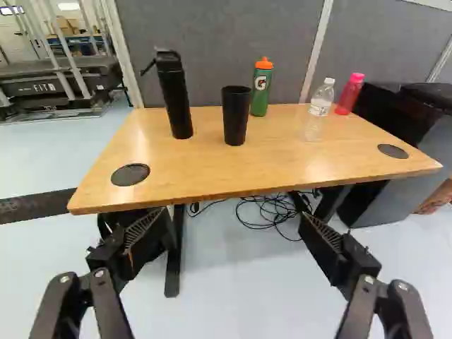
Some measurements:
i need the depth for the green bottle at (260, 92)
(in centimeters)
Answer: 69.7 centimeters
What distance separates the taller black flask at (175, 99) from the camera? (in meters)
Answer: 0.503 meters
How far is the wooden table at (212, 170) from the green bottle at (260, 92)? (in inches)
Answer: 17.3 inches
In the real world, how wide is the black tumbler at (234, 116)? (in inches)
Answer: 2.9 inches
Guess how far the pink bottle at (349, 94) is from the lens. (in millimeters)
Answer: 745 millimeters
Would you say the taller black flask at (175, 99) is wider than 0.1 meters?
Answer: no
